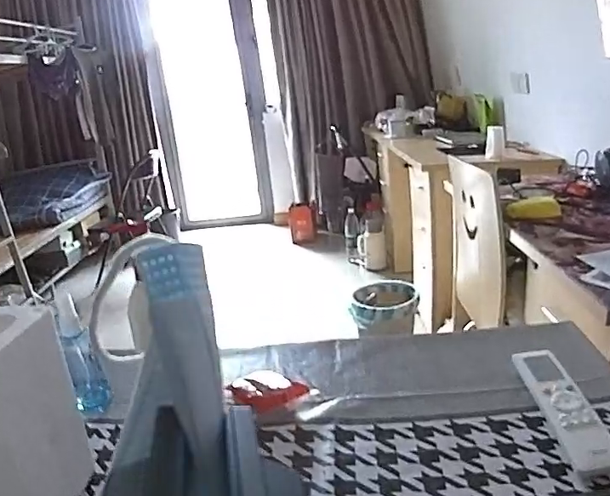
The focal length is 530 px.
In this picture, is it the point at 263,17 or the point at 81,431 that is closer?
the point at 81,431

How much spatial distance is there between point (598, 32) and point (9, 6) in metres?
4.109

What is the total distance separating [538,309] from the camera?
936 millimetres

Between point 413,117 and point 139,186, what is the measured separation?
172.9 centimetres

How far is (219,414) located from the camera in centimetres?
10.9

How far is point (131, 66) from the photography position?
11.924 feet

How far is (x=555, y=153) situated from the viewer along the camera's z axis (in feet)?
6.158

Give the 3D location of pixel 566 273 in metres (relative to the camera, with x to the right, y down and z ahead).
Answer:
(0.424, 0.032, 0.767)

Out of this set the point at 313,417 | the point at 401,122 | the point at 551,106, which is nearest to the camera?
the point at 313,417

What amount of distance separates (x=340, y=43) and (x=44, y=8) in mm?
2328

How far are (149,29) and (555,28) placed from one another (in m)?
3.041

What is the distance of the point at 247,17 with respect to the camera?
12.315ft

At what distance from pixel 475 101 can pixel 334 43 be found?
1.362 meters

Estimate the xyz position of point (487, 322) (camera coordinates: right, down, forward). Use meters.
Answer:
(0.447, 0.170, 1.200)

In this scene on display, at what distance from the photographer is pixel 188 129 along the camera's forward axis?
398.2cm

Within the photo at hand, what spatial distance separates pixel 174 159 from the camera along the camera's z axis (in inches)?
156.85

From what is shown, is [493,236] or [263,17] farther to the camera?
[263,17]

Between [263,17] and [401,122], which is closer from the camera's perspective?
[401,122]

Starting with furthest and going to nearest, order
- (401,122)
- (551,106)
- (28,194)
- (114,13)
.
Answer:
(114,13) > (28,194) > (401,122) > (551,106)

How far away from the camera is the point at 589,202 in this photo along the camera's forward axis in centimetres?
115.9

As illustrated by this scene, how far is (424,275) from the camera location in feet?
6.784

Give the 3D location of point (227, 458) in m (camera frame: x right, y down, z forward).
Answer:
(-0.015, 0.043, 0.099)

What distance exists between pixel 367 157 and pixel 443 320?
173.3 centimetres
